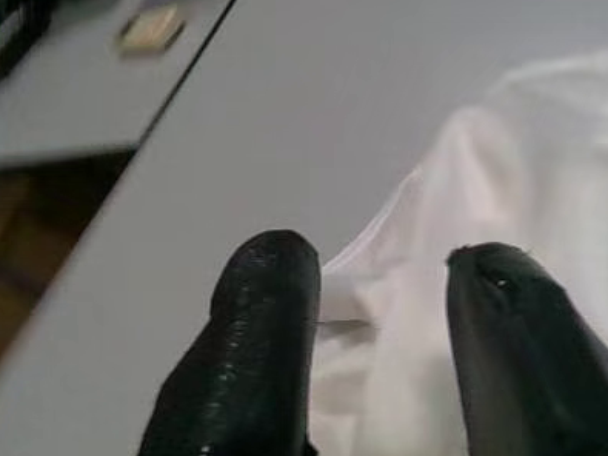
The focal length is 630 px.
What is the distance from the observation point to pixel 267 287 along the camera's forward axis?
0.077 m

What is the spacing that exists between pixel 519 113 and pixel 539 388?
256 millimetres

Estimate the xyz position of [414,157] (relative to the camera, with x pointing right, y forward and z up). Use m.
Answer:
(0.057, 0.323, 0.036)

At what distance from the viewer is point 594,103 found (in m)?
0.271

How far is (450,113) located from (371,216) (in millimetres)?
70

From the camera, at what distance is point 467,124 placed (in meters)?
0.314

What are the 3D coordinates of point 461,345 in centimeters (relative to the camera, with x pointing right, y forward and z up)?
(2.2, 8.6, -1.6)

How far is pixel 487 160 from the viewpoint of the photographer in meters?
0.290

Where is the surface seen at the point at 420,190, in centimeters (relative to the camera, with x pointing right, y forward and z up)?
(5.7, 30.6, 1.8)

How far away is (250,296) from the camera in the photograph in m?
0.075

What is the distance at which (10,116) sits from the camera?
87.4 cm

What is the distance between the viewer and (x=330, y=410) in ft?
0.817

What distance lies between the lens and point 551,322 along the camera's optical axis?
69mm

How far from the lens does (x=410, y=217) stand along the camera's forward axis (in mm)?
300

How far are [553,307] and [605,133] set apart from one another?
0.712 ft

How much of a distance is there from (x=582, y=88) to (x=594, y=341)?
0.246m
